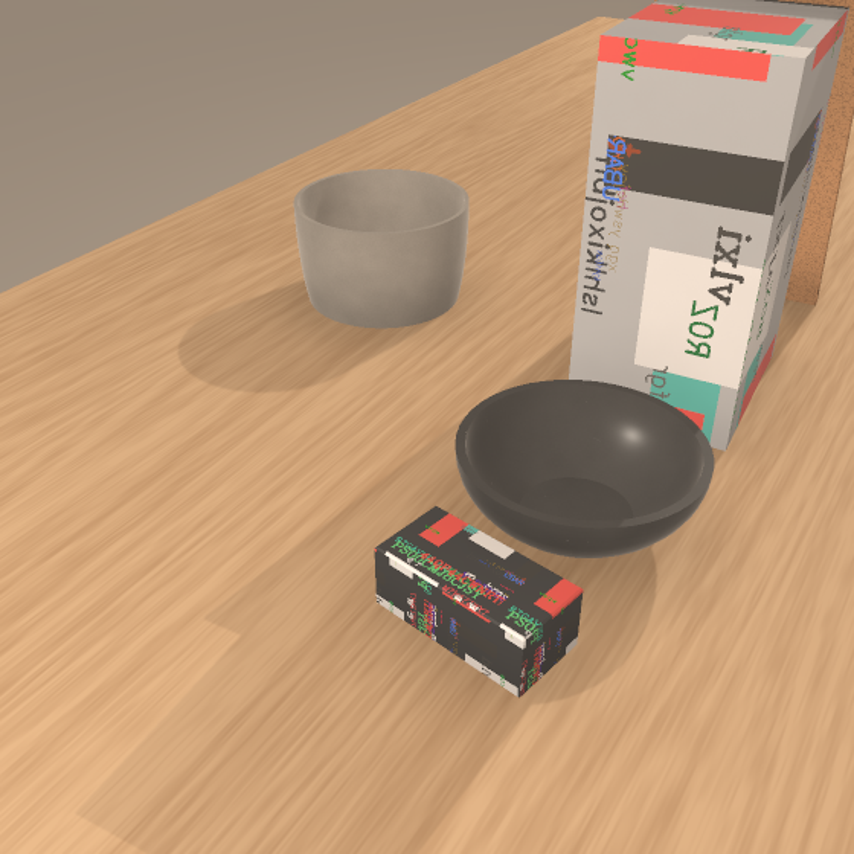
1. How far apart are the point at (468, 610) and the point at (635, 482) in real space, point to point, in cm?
About 13.2 cm
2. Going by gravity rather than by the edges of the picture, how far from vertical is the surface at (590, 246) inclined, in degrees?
About 0°
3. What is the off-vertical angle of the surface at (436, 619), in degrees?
About 0°
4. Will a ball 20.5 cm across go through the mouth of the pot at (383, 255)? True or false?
False
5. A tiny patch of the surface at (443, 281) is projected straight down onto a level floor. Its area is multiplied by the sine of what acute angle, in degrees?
About 6°
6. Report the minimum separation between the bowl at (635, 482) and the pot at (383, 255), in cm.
About 14.2 cm
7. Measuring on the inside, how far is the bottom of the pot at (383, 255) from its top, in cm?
About 5.6 cm
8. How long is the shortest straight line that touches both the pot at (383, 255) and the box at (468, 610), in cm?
About 20.7 cm
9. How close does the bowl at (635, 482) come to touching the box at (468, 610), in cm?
About 0.9 cm
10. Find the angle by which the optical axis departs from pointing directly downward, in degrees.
About 56°
